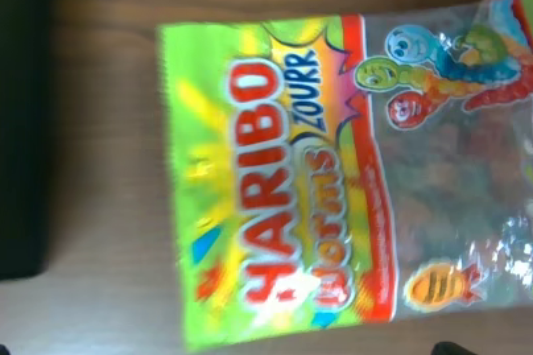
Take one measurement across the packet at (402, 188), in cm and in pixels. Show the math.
Real size: about 13.2 cm
Opposite edges: (386, 15), (415, 316)
Apparent size = sqrt((415 - 386)^2 + (316 - 15)^2) = 302 px
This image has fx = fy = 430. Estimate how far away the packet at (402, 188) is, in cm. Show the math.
Depth = focal length * real size / apparent size = 430 * 13.2 / 302 = 18.8 cm
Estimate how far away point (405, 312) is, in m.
0.179
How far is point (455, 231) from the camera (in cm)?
17.3
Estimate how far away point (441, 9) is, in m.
0.191
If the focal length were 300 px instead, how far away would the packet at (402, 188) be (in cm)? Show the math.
Depth = focal length * real size / apparent size = 300 * 13.2 / 302 = 13.1 cm
